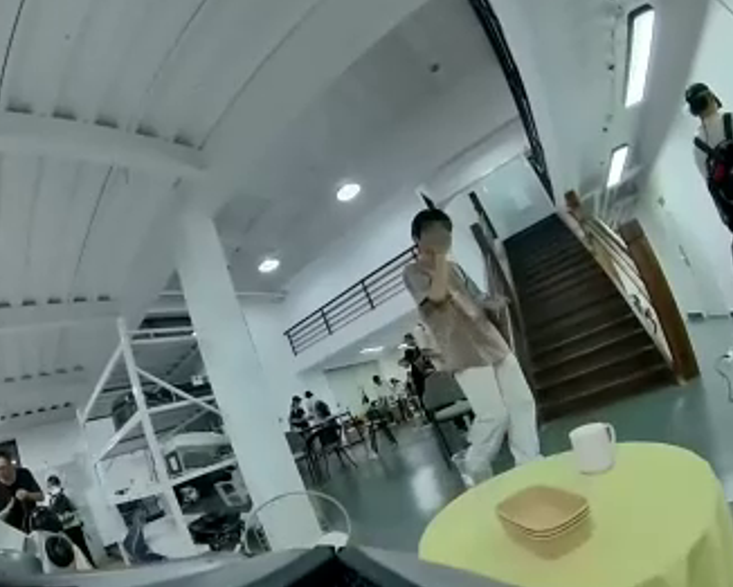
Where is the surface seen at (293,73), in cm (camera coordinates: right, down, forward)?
(-36.0, -118.3, 172.6)

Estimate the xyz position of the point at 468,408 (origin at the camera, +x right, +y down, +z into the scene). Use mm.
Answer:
(860, 914, 2646)

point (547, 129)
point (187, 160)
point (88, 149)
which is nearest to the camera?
point (88, 149)

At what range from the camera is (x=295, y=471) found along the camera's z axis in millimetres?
1815

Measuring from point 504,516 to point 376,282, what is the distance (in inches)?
298.19

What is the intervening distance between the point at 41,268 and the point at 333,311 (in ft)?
21.557

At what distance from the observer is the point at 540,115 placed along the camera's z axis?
3.088 metres

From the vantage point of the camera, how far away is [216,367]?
1908 millimetres

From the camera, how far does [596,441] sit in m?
0.604

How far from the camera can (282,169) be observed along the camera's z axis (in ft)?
21.429

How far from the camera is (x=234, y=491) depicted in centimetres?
244.0

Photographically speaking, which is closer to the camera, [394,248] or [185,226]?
[185,226]

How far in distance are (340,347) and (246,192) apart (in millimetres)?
3933

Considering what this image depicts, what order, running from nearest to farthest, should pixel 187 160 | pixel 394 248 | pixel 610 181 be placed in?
1. pixel 187 160
2. pixel 610 181
3. pixel 394 248

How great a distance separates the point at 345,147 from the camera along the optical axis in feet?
21.925

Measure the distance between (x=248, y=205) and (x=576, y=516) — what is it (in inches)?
295.13

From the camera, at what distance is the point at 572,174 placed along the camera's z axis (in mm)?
4074

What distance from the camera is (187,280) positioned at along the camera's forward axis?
2103mm

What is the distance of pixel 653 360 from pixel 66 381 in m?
6.622

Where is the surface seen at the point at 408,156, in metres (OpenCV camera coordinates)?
(0.897, -2.970, 7.448)

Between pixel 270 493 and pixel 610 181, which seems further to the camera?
pixel 610 181

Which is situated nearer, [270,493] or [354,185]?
[270,493]

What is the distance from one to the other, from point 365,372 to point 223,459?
579.7 centimetres
